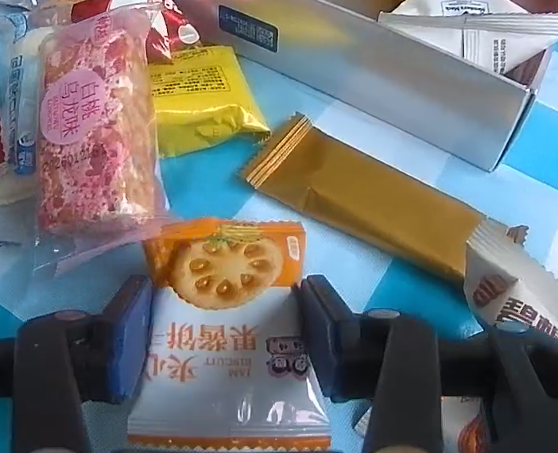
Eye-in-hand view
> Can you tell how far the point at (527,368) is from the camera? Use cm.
about 8.0 centimetres
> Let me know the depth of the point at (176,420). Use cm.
about 12.1 centimetres
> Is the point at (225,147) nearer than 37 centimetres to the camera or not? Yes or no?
yes
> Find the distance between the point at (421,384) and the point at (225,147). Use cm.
about 17.3 centimetres
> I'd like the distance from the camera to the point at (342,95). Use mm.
about 257 millimetres
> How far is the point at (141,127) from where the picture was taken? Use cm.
about 18.6 centimetres
